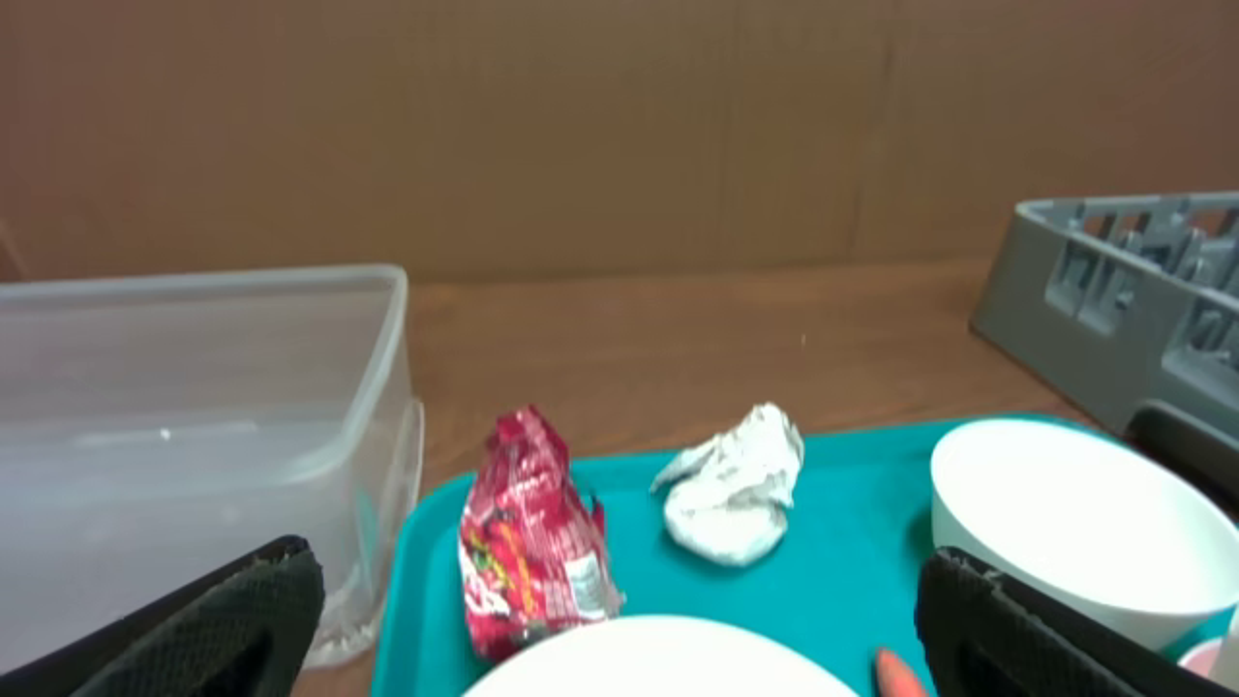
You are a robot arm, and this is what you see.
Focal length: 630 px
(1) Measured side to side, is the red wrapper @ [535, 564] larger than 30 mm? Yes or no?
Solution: Yes.
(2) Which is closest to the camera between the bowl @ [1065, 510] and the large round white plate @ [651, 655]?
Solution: The large round white plate.
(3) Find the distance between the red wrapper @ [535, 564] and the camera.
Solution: 27.7 cm.
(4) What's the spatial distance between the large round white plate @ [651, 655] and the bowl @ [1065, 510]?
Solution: 22.2 cm.
